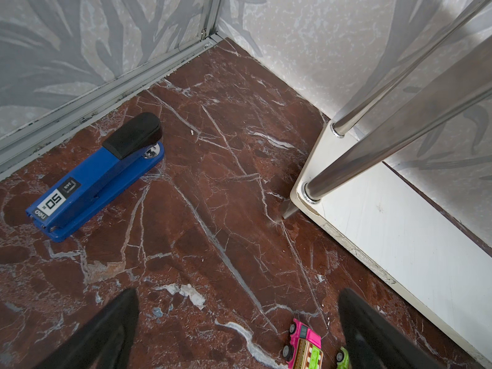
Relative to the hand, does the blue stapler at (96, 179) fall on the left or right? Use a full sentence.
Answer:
To line up with the blue stapler at (96, 179), the gripper must shift left.
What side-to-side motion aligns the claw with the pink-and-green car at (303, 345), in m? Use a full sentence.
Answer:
The lateral offset of the pink-and-green car at (303, 345) from the gripper fingertips is 0.070 m right.
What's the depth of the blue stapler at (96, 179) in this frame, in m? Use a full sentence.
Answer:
The camera sees the blue stapler at (96, 179) at a depth of 0.200 m.
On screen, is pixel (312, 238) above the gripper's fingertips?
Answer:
Yes.
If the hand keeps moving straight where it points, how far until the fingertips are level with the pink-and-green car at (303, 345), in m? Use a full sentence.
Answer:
The along-axis distance from the fingertips to the pink-and-green car at (303, 345) works out to 0.063 m.
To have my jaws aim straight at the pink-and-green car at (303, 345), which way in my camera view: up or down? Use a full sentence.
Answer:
In my own camera frame, to point at the pink-and-green car at (303, 345) I have to go down.
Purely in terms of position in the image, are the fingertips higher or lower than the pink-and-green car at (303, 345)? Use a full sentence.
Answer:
In the image, the fingertips appear higher than the pink-and-green car at (303, 345).
